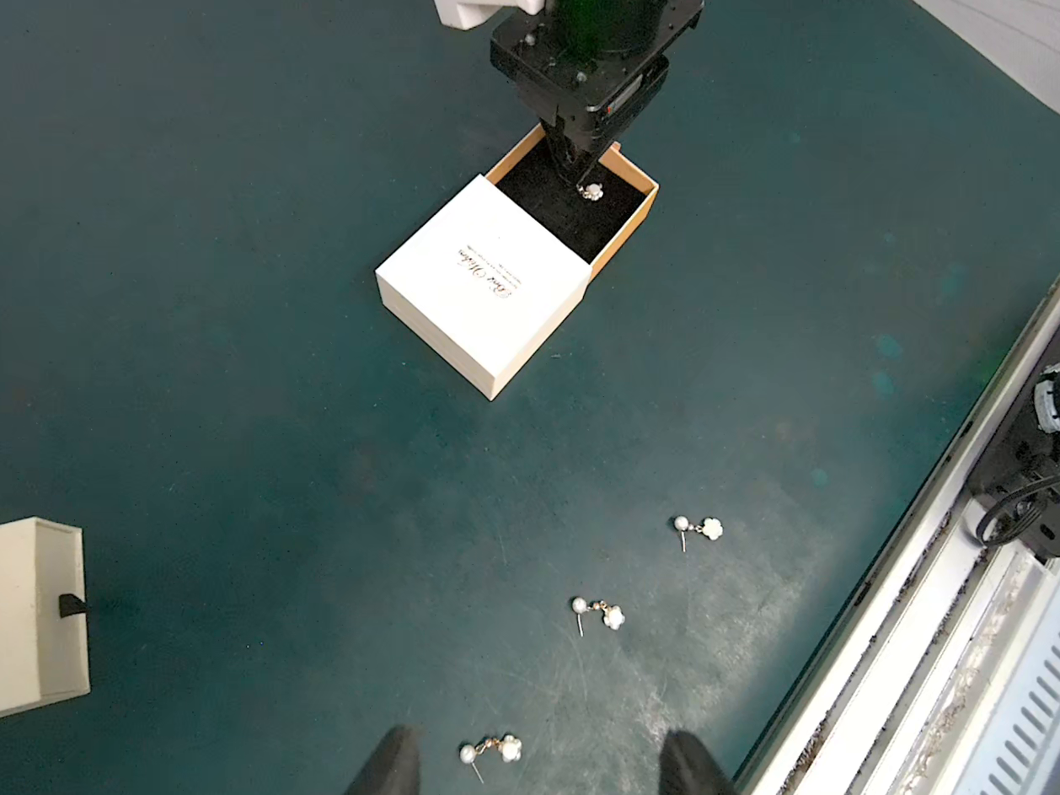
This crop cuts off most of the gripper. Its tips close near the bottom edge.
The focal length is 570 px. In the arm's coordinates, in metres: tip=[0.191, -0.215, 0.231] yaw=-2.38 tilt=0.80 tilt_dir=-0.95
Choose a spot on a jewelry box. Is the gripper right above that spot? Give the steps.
Jewelry box: pixel (487, 292)
Spot straight below the gripper: (486, 686)
Error right in the picture ≈ -0.006 m
Error up in the picture ≈ 0.201 m
Picture right, in the arm's axes = (cos(yaw), sin(yaw)) = (cos(-2.38), sin(-2.38)) = (-0.724, -0.690)
Picture up, in the arm's axes = (-sin(yaw), cos(yaw)) = (0.690, -0.724)
Move = error right × picture right + error up × picture up = -0.006 × (-0.724, -0.690) + 0.201 × (0.690, -0.724) = (0.143, -0.141) m
Goal = tip + move = (0.191, -0.215) + (0.143, -0.141) = (0.334, -0.356) m
Length of the move = √(0.143² + (-0.141)²) = 0.201 m
Lined up (within 0.02 m)? 0.201 ≥ 0.02, so no
